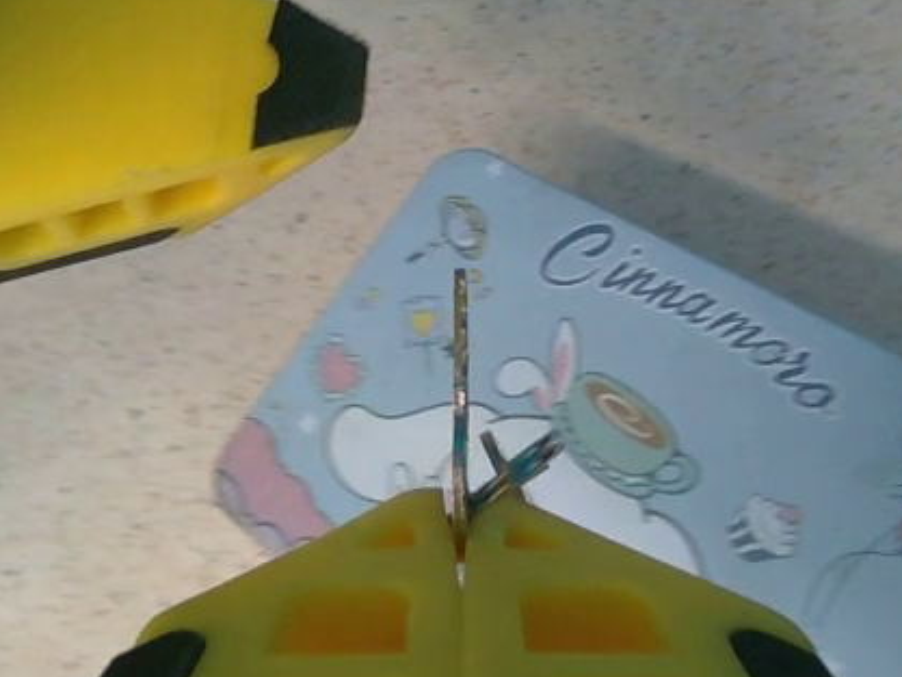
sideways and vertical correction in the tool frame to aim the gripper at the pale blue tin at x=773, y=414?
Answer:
7.5 cm right, then 5.7 cm down
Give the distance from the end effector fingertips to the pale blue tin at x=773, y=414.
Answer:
13.2 cm
